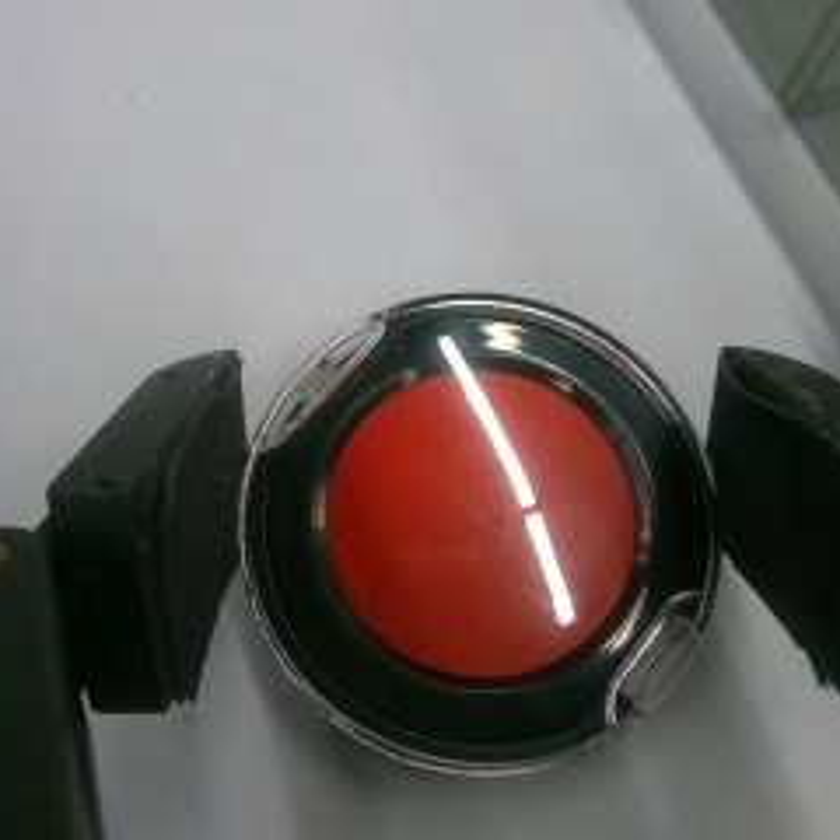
How wide is the red disc, so I know how far to open the claw, in inches? Answer: 1.4
What's the camera depth reading for the red disc, in inches? Answer: 3.5
